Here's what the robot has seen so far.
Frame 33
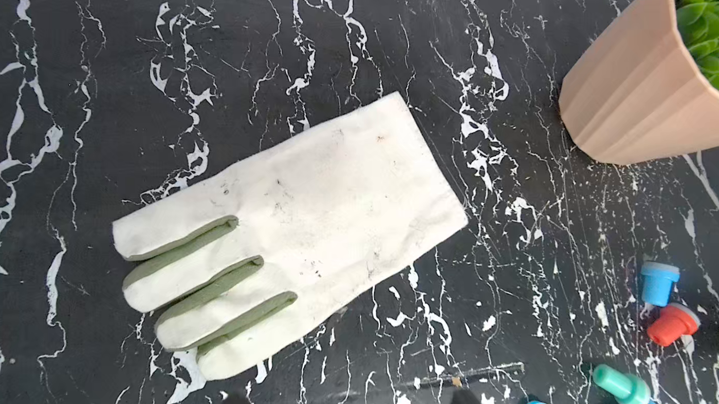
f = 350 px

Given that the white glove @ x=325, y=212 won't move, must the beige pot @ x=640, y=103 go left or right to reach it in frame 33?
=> Left.
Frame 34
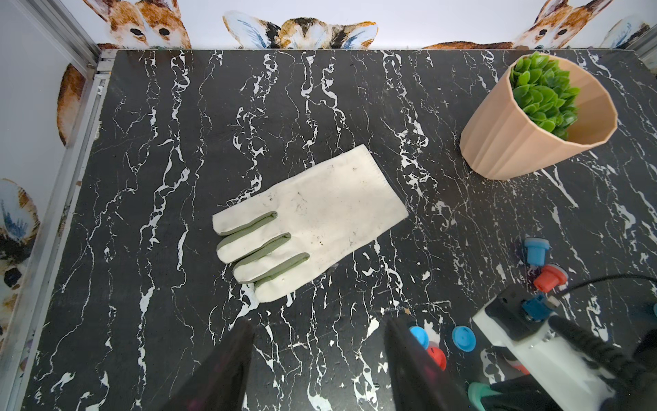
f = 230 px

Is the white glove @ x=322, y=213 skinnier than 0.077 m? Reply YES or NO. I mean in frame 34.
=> NO.
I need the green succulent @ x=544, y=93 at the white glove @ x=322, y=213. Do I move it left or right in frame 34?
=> Left.
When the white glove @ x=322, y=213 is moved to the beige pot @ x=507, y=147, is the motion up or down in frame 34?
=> Up.
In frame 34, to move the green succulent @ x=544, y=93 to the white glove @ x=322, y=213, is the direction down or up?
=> Down.
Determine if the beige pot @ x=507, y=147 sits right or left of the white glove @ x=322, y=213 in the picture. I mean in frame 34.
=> Right.
